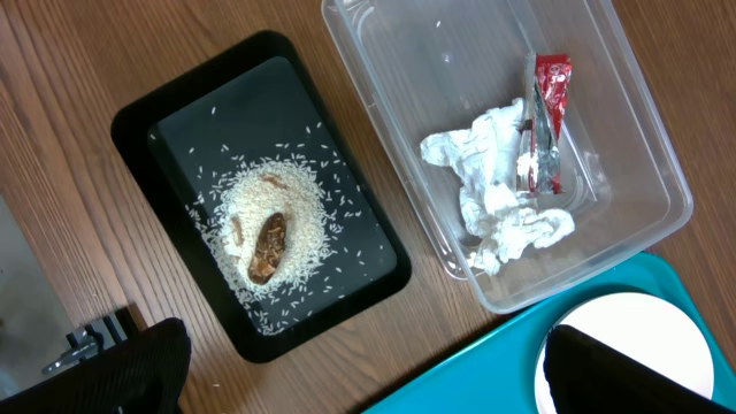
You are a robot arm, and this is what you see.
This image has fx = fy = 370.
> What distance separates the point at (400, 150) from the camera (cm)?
The distance between the lens and the point at (400, 150) is 36.2 centimeters.
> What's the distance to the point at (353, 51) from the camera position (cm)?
The distance between the camera and the point at (353, 51) comes out to 36.6 centimeters.
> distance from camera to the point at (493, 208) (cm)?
Judging by eye, the point at (493, 208) is 34.0 centimeters from the camera.
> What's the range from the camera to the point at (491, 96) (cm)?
Measured from the camera, the point at (491, 96) is 37.9 centimeters away.
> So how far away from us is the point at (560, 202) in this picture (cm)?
From where the picture was taken, the point at (560, 202) is about 38.6 centimeters away.
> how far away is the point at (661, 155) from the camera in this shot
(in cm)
The distance between the lens and the point at (661, 155) is 29.2 centimeters.
